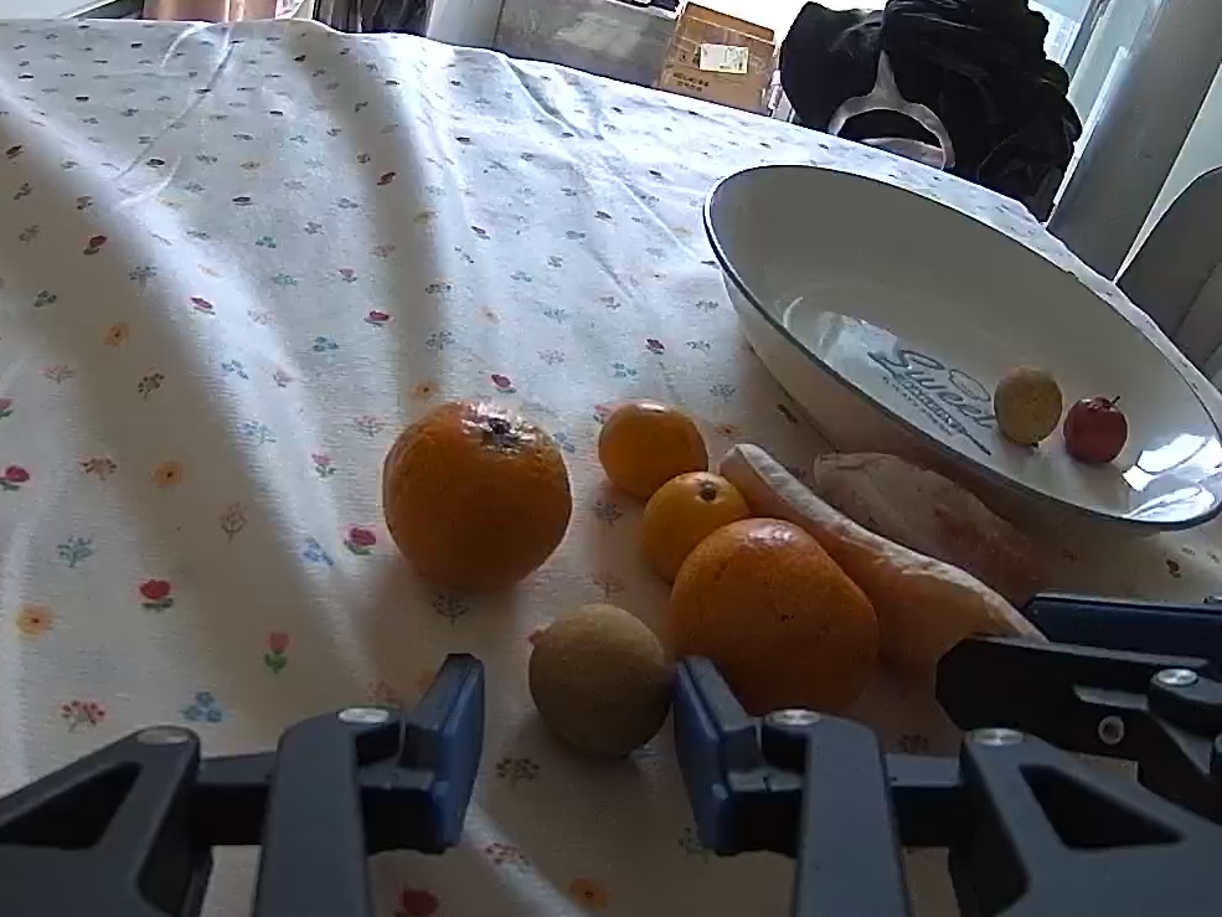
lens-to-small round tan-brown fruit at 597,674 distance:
158 mm.
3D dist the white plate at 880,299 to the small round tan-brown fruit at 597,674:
246 mm.
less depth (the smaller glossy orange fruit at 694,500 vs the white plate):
The smaller glossy orange fruit.
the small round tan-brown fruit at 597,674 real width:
26 mm.
